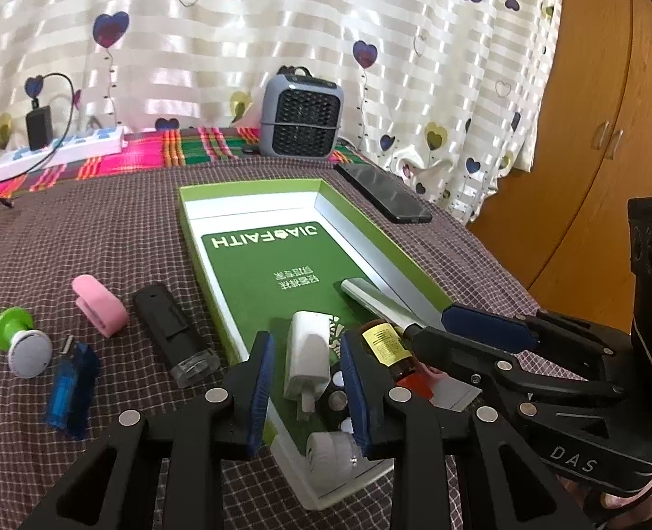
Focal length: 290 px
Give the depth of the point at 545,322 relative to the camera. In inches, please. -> 5.2 in
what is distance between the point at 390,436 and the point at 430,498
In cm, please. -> 2.4 cm
